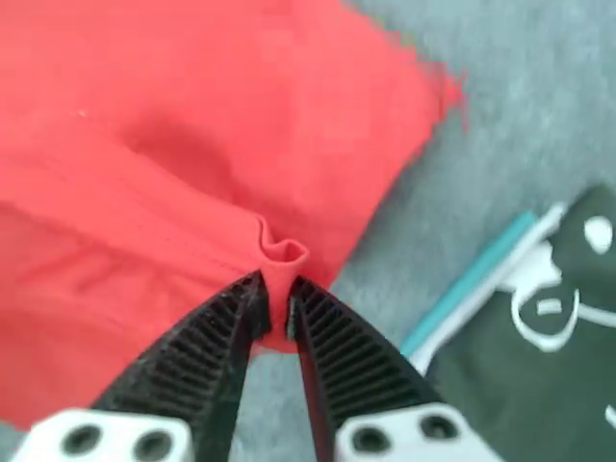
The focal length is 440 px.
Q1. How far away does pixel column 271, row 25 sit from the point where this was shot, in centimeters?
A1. 16.3 centimeters.

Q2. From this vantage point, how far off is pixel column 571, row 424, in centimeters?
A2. 16.7 centimeters.

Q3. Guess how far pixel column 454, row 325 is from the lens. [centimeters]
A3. 17.5 centimeters.

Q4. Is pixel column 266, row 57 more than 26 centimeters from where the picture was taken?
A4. No.

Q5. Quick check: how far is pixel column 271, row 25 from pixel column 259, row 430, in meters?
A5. 0.186 meters.

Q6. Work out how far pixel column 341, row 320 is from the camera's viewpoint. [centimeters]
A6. 10.9 centimeters.

